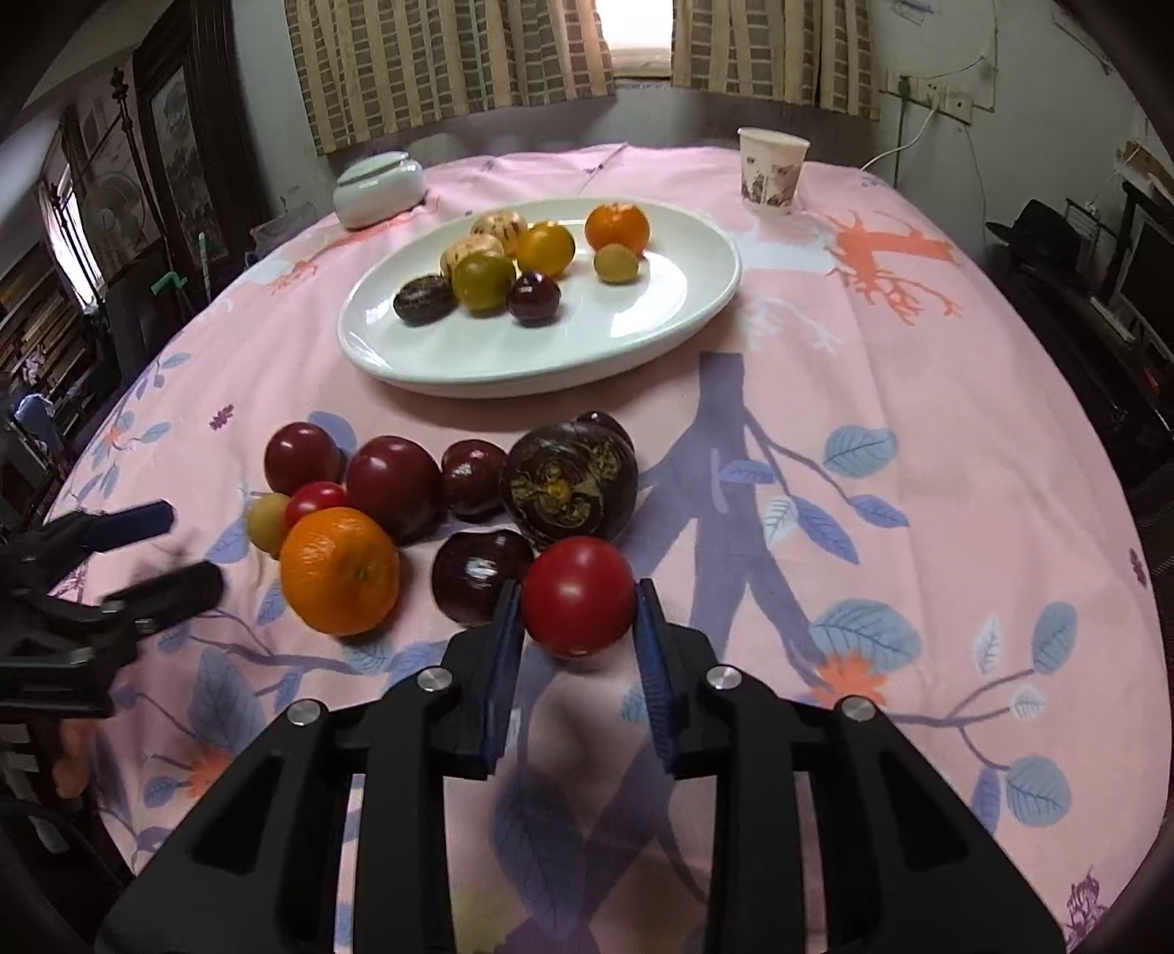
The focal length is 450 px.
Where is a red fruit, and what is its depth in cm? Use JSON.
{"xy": [580, 588], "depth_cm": 11.5}
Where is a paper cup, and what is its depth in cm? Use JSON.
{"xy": [772, 157], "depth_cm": 31.5}
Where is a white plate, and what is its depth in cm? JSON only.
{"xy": [609, 329], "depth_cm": 23.9}
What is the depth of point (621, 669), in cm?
13.3
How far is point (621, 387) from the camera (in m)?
0.214
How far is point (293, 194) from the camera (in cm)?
114.8
